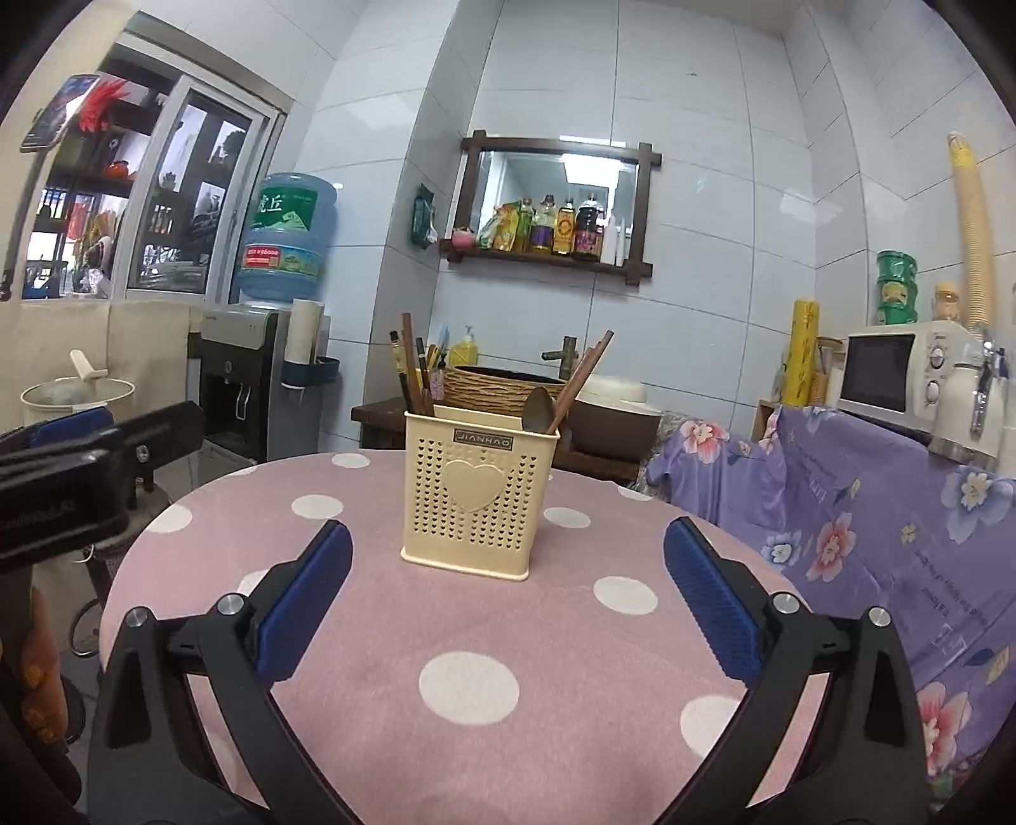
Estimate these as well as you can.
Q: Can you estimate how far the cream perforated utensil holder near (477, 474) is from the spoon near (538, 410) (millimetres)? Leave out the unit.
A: 86
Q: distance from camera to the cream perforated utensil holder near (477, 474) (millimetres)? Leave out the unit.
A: 353
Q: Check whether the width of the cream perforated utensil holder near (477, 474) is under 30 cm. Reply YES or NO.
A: YES
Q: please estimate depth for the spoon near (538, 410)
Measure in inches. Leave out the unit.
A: 15.0
